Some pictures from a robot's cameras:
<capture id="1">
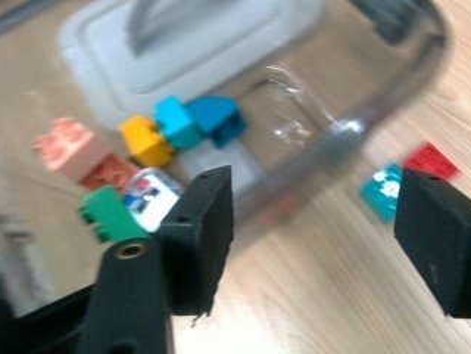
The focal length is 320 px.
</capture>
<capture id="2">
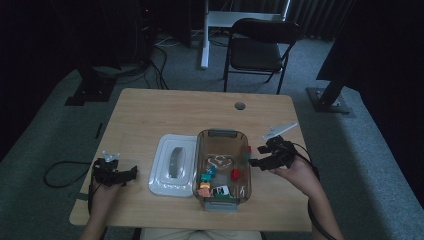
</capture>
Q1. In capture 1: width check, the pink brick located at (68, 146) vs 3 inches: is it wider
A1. no

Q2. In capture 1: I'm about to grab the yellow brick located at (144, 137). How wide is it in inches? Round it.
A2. 1

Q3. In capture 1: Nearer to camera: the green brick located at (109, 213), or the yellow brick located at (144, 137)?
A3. green brick

